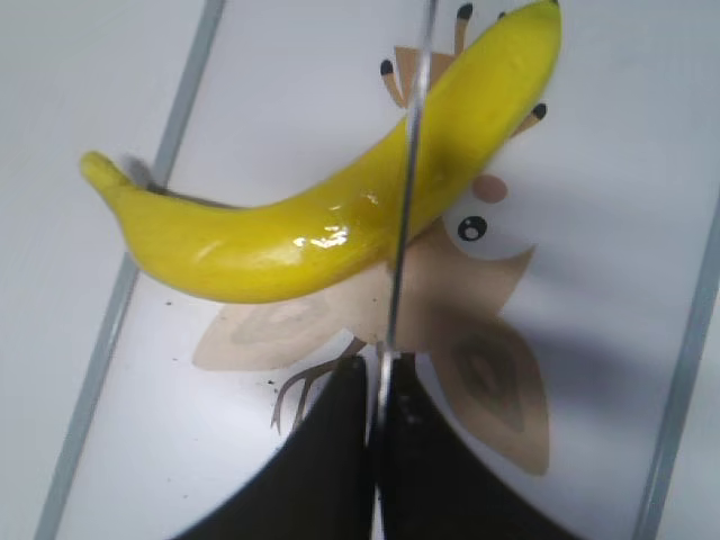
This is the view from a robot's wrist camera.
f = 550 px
camera range to pixel column 155, row 440 (m): 0.215
pixel column 324, row 102 distance to camera (m): 0.223
sensor-to-pixel column 39, row 137 distance (m): 0.229
spatial distance pixel column 324, row 102 to pixel column 354, row 269 (m): 0.075
sensor-to-pixel column 359, row 356 distance (m): 0.208
d(pixel column 104, row 432, pixel column 359, row 356) (m): 0.104
sensor-to-pixel column 354, row 269 distance (m): 0.191
